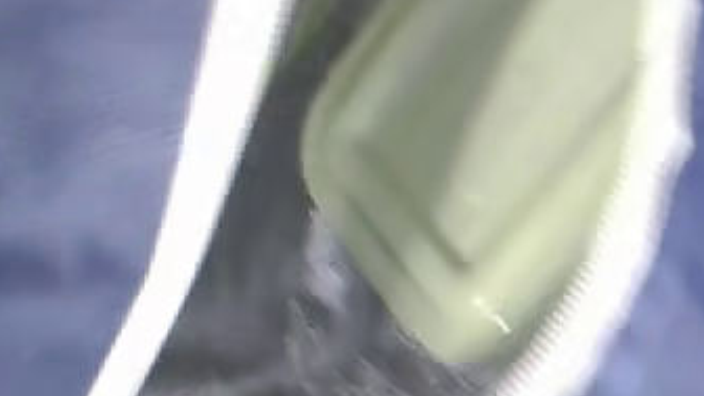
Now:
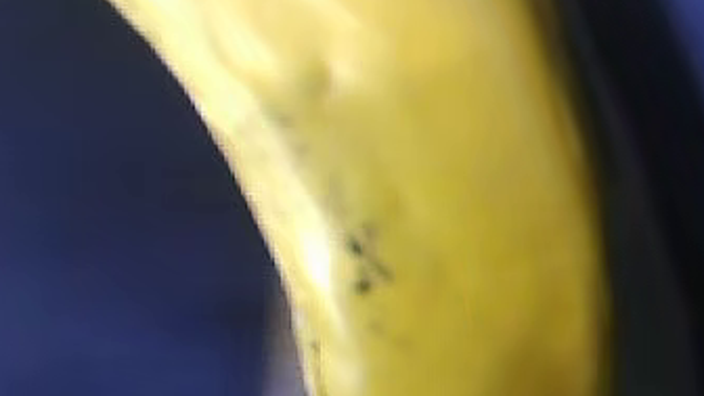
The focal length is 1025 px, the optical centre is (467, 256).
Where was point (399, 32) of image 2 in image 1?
out of view
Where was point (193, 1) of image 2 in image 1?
out of view
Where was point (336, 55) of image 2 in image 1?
out of view
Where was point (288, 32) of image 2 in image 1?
out of view
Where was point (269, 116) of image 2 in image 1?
out of view
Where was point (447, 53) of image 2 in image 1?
out of view
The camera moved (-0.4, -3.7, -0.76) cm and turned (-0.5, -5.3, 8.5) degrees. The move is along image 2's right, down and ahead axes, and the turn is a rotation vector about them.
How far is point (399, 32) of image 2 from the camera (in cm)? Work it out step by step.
Match in image 1: out of view, so can't triangulate
Depth by eye: about 7.8 cm
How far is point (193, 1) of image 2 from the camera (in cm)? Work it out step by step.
Match in image 1: out of view, so can't triangulate
Depth by eye: about 7.9 cm
